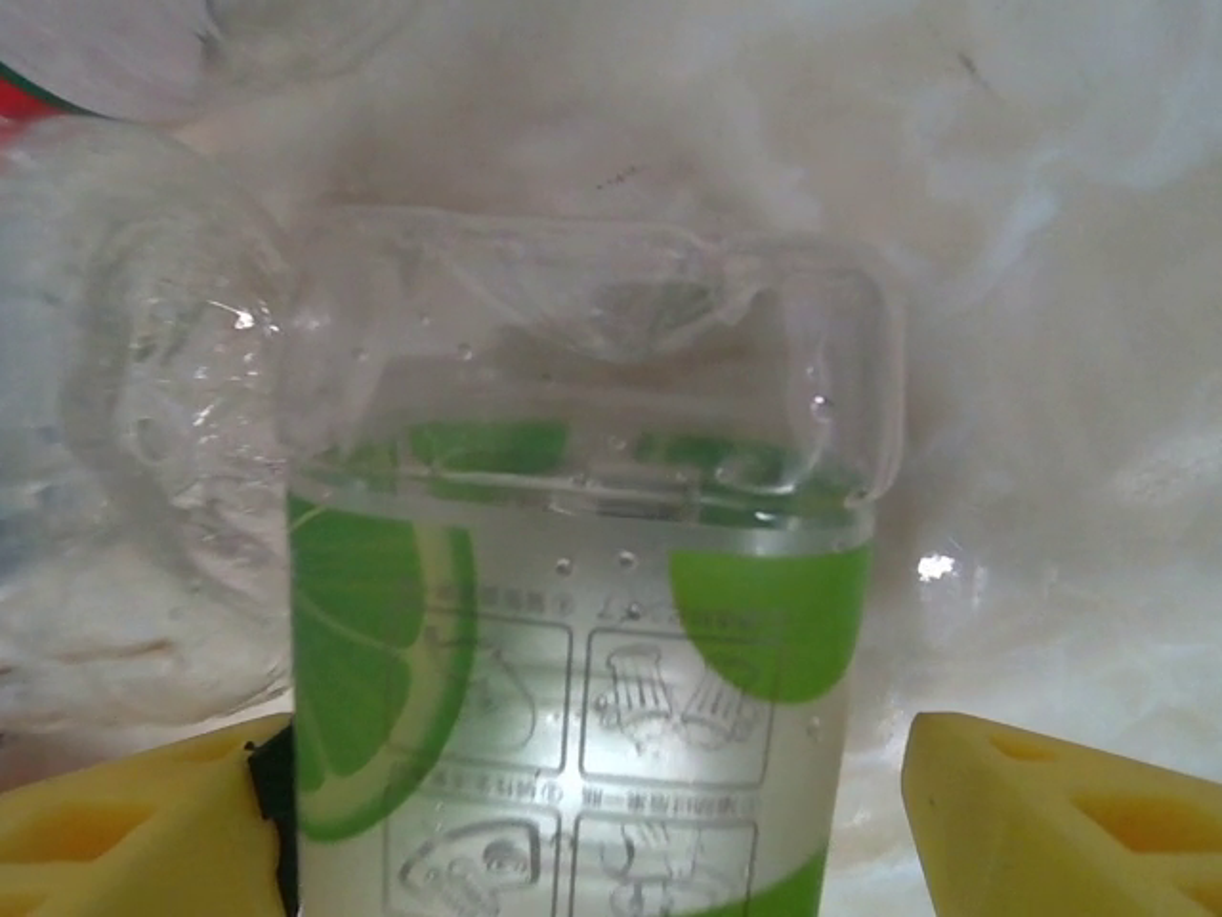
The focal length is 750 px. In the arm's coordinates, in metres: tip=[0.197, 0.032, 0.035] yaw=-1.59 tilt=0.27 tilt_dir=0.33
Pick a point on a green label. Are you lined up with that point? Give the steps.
Green label: pixel (573, 633)
Spot straight below the gripper: (631, 653)
Offset right in the image ≈ -0.001 m
Offset up in the image ≈ 0.029 m
Image right, in the arm's axes = (cos(yaw), sin(yaw)) = (cos(-1.59), sin(-1.59)) = (-0.019, -1.000)
Image up, in the arm's axes = (-sin(yaw), cos(yaw)) = (1.000, -0.019)
Move = offset right × image right + offset up × image up = -0.001 × (-0.019, -1.000) + 0.029 × (1.000, -0.019) = (0.029, 0.000) m
Goal = tip + move = (0.197, 0.032) + (0.029, 0.000) = (0.226, 0.032) m
Length of the move = √(0.029² + 0.000²) = 0.029 m
Lined up (within 0.02 m)? 0.029 ≥ 0.02, so no
